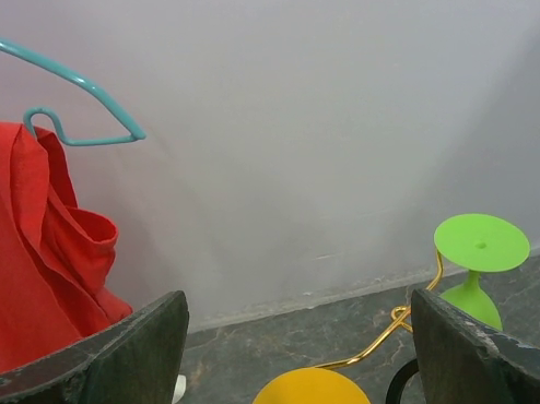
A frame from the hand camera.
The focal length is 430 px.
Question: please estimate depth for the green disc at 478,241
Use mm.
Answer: 371 mm

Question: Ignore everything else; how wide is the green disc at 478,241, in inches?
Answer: 3.1 in

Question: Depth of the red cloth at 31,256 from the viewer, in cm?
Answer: 32.5 cm

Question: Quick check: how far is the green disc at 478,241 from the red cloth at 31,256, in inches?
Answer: 14.4 in

